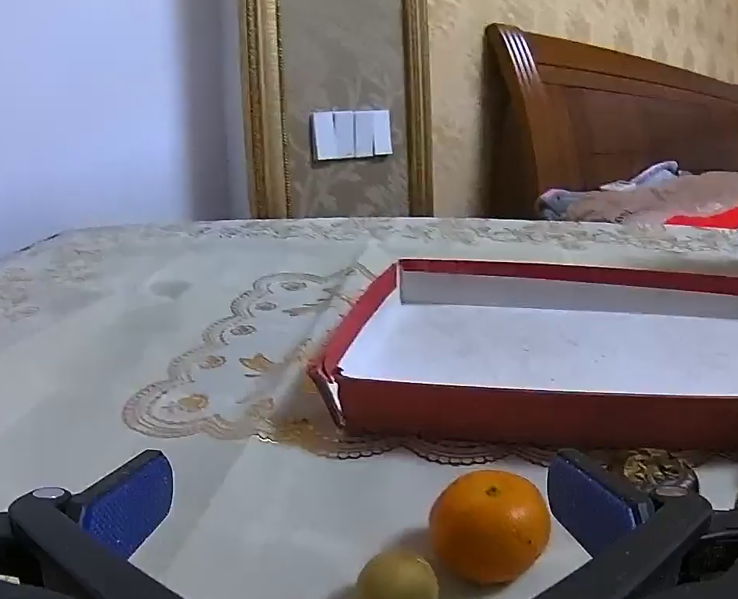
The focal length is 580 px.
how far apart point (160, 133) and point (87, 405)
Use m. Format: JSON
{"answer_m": 0.762}
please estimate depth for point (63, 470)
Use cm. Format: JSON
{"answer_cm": 24.9}
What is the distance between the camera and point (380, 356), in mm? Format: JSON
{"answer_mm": 361}
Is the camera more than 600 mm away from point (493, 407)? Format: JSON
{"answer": false}
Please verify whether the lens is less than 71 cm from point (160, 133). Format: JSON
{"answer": false}
